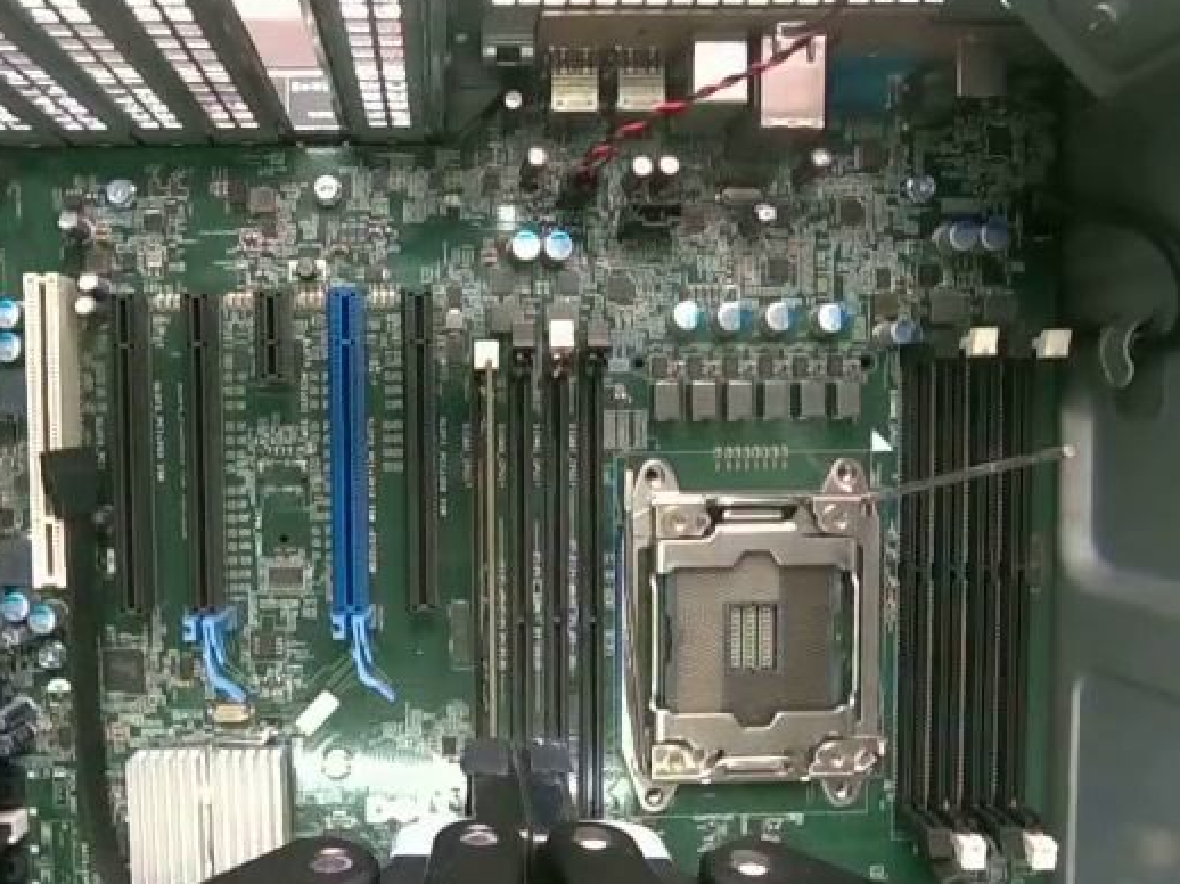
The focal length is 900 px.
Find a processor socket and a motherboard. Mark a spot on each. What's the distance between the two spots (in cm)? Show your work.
Processor socket: pixel (750, 588), depth ≈ 25.8 cm
Motherboard: pixel (484, 436), depth ≈ 25.6 cm
Difference in the image plane ≈ 8.8 cm
Depth difference = 25.8 − 25.6 = 0.2 cm
Straight-line distance = √(difference in the image plane² + depth difference²) = √(8.8² + 0.2²) = 8.8 cm
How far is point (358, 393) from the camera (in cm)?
25.1
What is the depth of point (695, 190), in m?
0.26
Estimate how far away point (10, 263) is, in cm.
25.3
